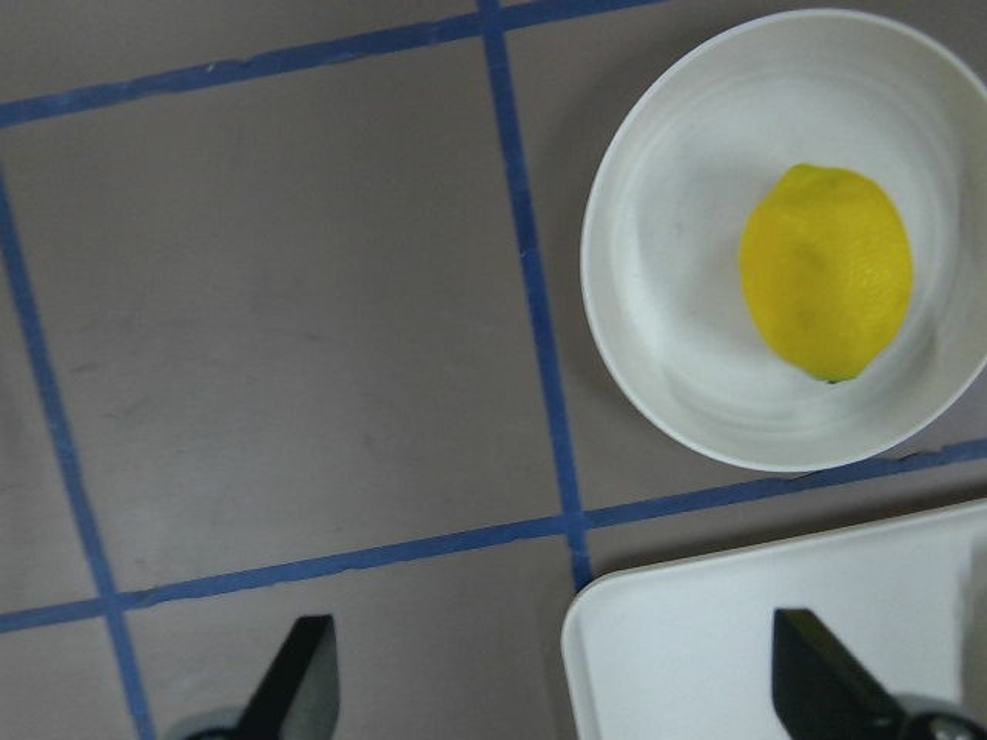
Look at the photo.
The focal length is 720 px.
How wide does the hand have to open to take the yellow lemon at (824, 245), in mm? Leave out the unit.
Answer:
73
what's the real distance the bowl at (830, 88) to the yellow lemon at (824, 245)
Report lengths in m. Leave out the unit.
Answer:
0.094
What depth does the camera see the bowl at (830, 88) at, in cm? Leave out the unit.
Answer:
32.0
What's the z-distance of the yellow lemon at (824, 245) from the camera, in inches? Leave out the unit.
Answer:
10.8
